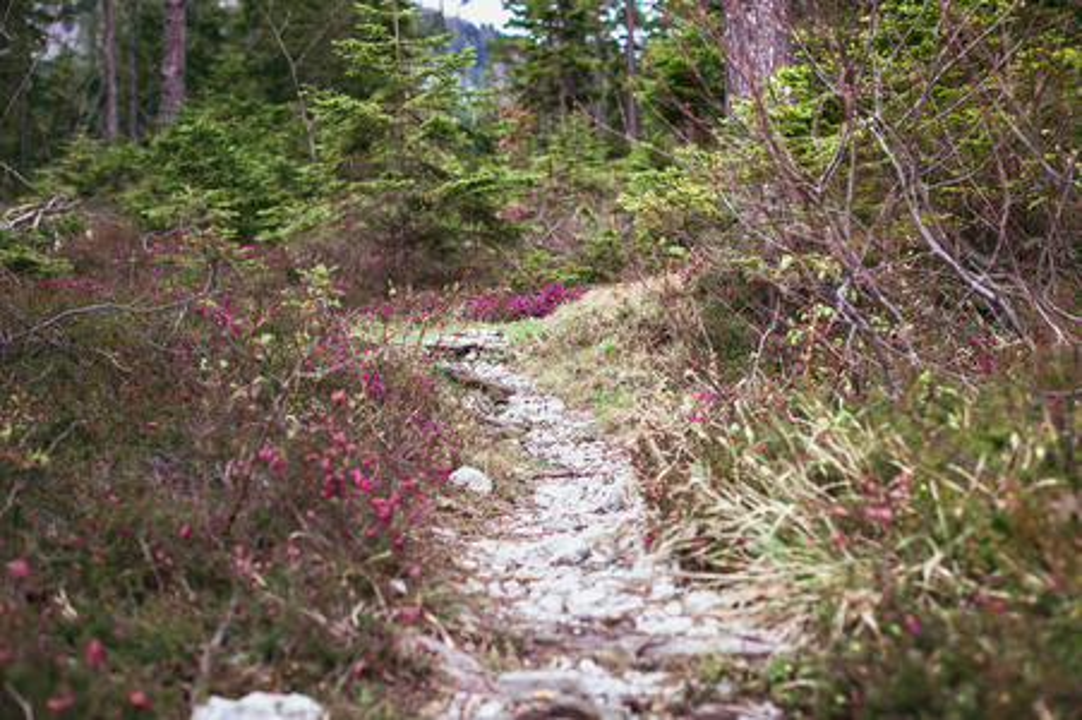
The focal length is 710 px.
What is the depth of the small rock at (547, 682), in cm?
265.0
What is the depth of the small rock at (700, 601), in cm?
318.0
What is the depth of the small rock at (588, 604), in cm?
337.3
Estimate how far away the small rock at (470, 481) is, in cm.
477.1
